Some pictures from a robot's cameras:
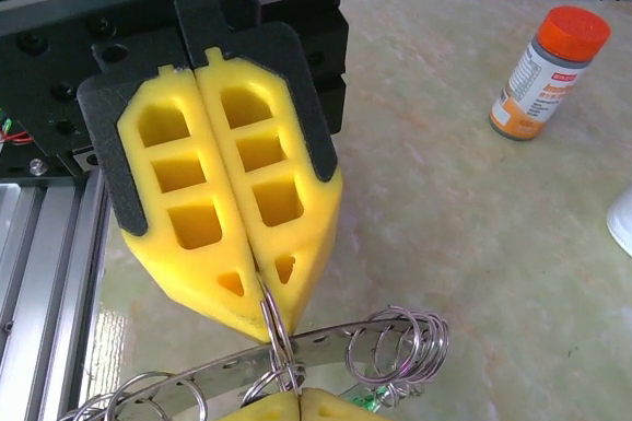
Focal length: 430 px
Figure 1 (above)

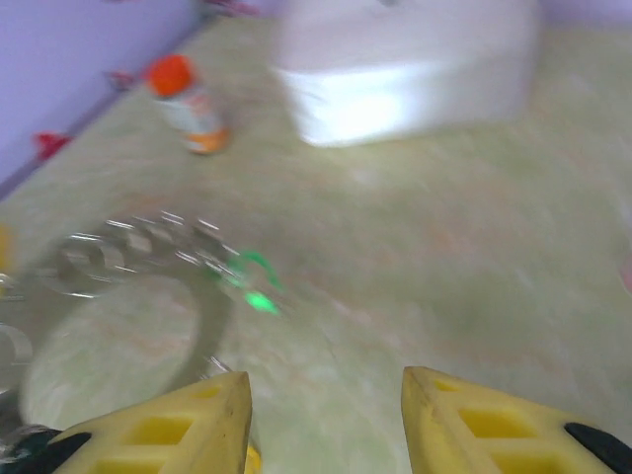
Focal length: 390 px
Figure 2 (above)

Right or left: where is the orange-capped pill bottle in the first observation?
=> right
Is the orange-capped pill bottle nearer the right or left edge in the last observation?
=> left
